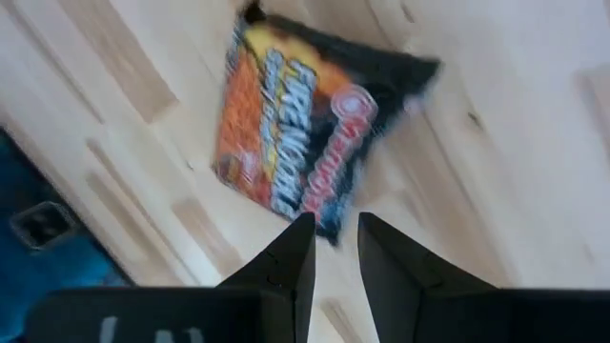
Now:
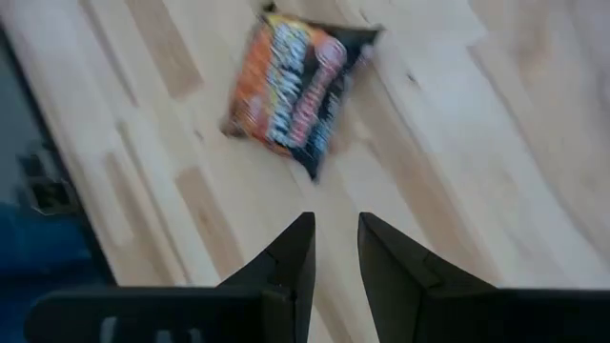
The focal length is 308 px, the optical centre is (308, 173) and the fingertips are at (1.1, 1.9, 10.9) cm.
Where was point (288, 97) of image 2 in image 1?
[294, 160]
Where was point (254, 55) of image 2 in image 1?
[238, 98]
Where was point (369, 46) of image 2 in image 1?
[415, 96]
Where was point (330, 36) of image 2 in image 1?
[351, 78]
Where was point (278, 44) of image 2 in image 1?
[271, 85]
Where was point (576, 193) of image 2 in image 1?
out of view
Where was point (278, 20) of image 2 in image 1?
[264, 43]
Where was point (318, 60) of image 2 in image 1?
[335, 114]
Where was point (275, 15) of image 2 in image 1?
[259, 30]
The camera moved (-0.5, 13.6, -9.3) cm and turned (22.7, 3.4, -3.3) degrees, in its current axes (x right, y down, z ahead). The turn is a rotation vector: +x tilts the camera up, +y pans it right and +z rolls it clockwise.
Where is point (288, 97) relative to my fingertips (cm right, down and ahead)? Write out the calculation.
Same point in image 1: (294, 160)
Lens distortion: small
Corrected for the turn = (294, 160) rotated by (-22.7, -3.4, 3.3) degrees = (271, 286)
Parallax in y = 286 − 97 = 189 px
Pixels from centre = 286 − 173 = 113 px
Depth = (focal length × move down − pixels from centre × move ahead) ÷ parallax = (308 × 13.6 − 113 × (-9.3)) ÷ 189 = (4188.8 − (-1050.9)) ÷ 189 = 5239.7 ÷ 189 = 27.7 cm
Right of the camera = (x − centre x) × depth ÷ focal length = (288 − 308) × 27.7 ÷ 308 = -1.8 cm
Down from the camera = (y − centre y) × depth ÷ focal length = (97 − 173) × 27.7 ÷ 308 = -6.8 cm
From the fingertips = (right, down, depth) − fingertips = (-1.8, -6.8, 27.7) − (1.1, 1.9, 10.9) = (-2.9, -8.7, 16.8) cm
Between the fingers? no
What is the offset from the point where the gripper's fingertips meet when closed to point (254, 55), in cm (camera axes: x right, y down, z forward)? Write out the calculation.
Same point in image 1: (238, 98)
Lens distortion: small
Corrected for the turn = (238, 98) rotated by (-22.7, -3.4, 3.3) degrees = (221, 217)
Parallax in y = 217 − 55 = 162 px
Pixels from centre = 217 − 173 = 44 px
Depth = (focal length × move down − pixels from centre × move ahead) ÷ parallax = (308 × 13.6 − 44 × (-9.3)) ÷ 162 = (4188.8 − (-409.2)) ÷ 162 = 4598 ÷ 162 = 28.4 cm
Right of the camera = (x − centre x) × depth ÷ focal length = (254 − 308) × 28.4 ÷ 308 = -5.0 cm
Down from the camera = (y − centre y) × depth ÷ focal length = (55 − 173) × 28.4 ÷ 308 = -10.9 cm
From the fingertips = (right, down, depth) − fingertips = (-5.0, -10.9, 28.4) − (1.1, 1.9, 10.9) = (-6.1, -12.8, 17.5) cm
Between the fingers? no
